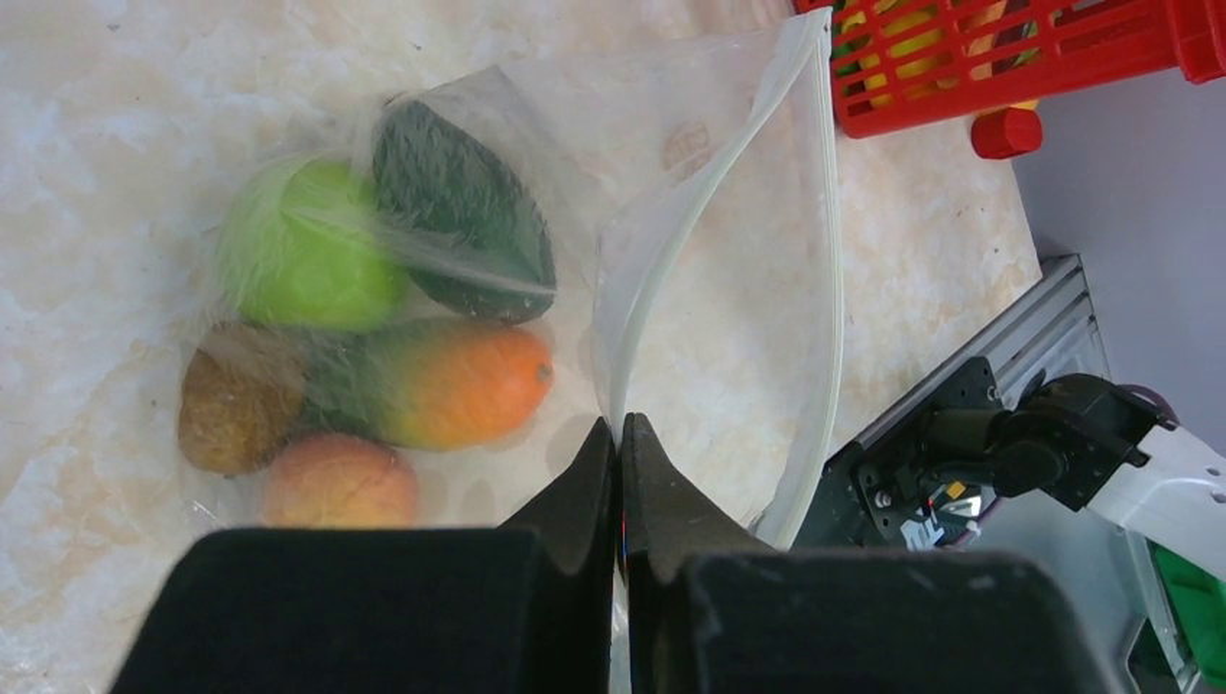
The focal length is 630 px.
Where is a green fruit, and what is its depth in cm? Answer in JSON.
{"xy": [313, 275], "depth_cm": 23.9}
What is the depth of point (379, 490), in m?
0.251
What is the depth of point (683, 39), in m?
0.415
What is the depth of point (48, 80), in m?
0.259
